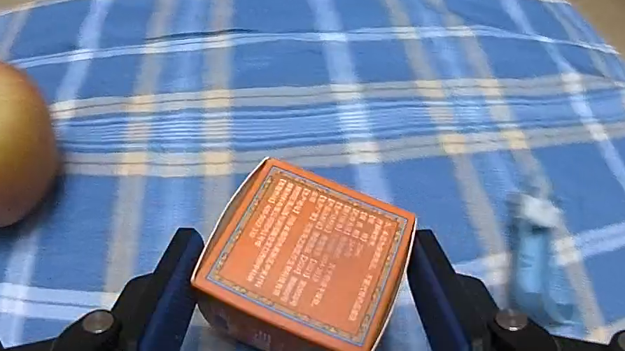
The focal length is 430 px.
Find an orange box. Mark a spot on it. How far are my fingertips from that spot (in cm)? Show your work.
Where the fingertips would meet: at (308, 239), depth: about 13.1 cm
Orange box: at (304, 259), depth: about 10.3 cm
Ahead = object depth - fingertip depth = 10.3 - 13.1 = -2.8 cm
Right of the fingertips: about -0.1 cm
Down from the fingertips: about -0.2 cm
Total distance = sqrt(ahead^2 + right^2 + down^2) = sqrt((-2.8)^2 + (-0.1)^2 + (-0.2)^2) = 2.8 cm
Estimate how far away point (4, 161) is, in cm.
12.8
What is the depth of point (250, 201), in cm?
11.2
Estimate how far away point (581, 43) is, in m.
0.28
